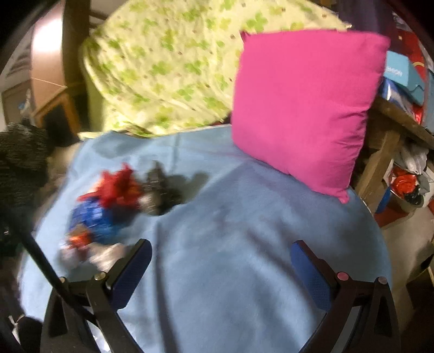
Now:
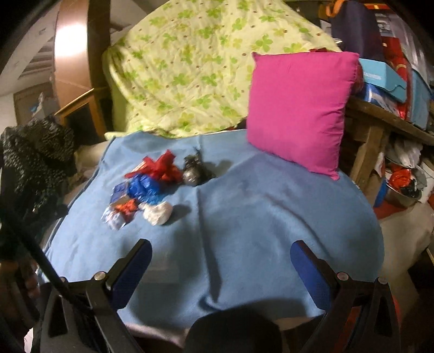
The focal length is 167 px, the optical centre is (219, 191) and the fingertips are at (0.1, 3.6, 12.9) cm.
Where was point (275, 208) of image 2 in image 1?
[260, 259]
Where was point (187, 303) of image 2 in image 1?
out of view
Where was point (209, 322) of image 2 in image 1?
out of view
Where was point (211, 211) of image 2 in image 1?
[171, 259]
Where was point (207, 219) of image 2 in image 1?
[165, 273]
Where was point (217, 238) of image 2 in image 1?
[177, 305]
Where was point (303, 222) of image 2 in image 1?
[298, 282]
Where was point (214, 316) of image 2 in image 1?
out of view
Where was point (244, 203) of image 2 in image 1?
[217, 249]
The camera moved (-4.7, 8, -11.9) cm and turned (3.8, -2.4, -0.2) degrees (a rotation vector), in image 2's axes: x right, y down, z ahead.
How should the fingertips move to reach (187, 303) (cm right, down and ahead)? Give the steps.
Same point in image 1: out of view, so can't triangulate
Depth by eye: about 20.8 cm
Right of the camera: about -4.9 cm
Down from the camera: about 17.0 cm
From the fingertips = (right, down, depth) - fingertips = (-4.9, 17.0, 20.8) - (0.1, 3.6, 12.9) = (-5.0, 13.4, 7.9) cm
Between the fingers? no
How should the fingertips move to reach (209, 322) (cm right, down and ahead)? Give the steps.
Same point in image 1: out of view, so can't triangulate
Depth by eye: about 17.3 cm
Right of the camera: about -1.3 cm
Down from the camera: about 17.5 cm
From the fingertips = (right, down, depth) - fingertips = (-1.3, 17.5, 17.3) - (0.1, 3.6, 12.9) = (-1.4, 13.9, 4.4) cm
Between the fingers? no
